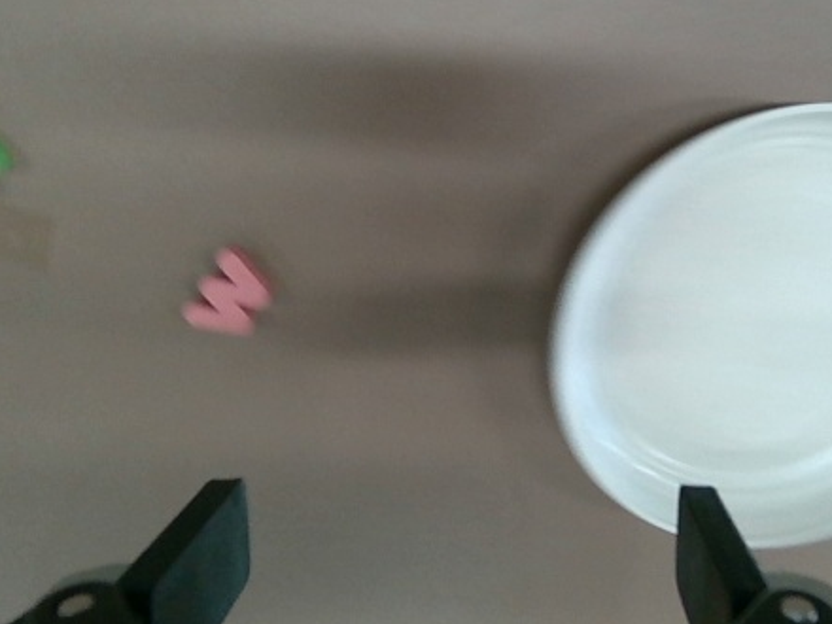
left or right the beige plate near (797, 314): right
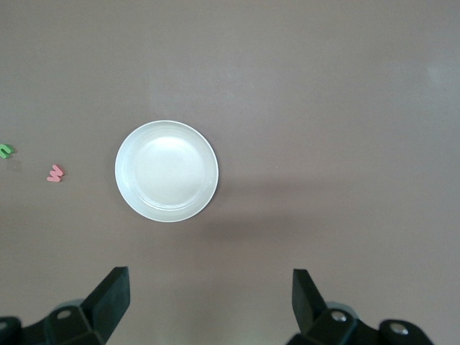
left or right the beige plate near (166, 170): left
